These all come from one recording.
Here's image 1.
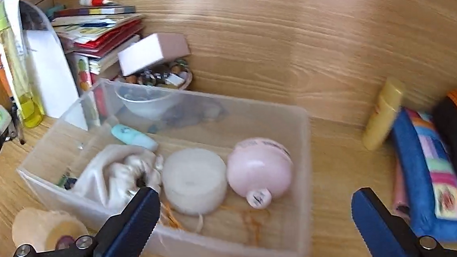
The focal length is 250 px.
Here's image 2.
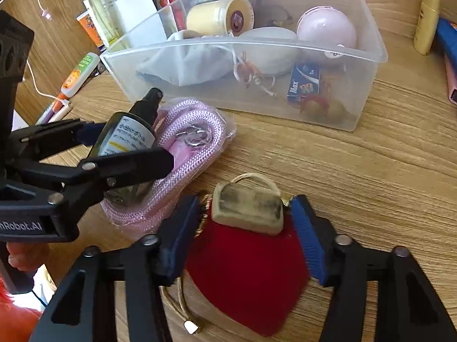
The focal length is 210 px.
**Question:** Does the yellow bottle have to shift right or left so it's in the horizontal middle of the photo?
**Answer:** right

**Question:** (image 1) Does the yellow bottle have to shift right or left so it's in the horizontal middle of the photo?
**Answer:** left

